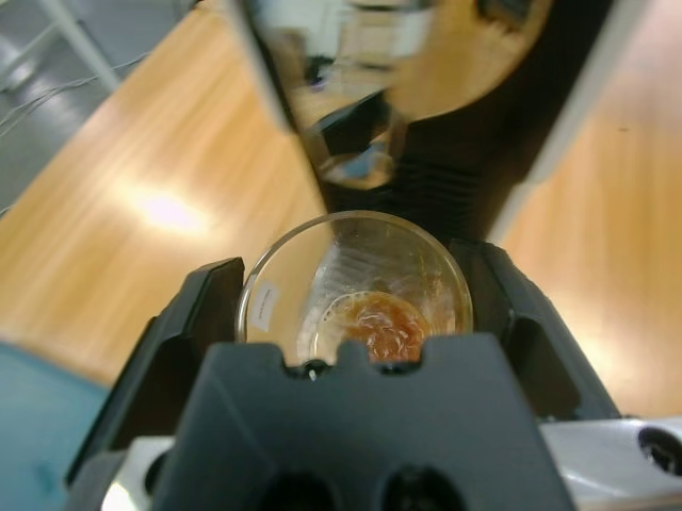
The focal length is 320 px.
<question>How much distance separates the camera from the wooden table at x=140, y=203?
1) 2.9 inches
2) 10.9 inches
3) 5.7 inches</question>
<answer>2) 10.9 inches</answer>
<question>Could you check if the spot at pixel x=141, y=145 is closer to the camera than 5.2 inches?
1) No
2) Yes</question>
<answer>1) No</answer>
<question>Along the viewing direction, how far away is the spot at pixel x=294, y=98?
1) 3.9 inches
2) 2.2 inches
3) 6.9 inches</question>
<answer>1) 3.9 inches</answer>
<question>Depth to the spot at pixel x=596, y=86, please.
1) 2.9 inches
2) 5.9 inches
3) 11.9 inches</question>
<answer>1) 2.9 inches</answer>
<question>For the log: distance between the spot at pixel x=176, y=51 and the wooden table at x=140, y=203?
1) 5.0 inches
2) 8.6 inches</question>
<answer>2) 8.6 inches</answer>
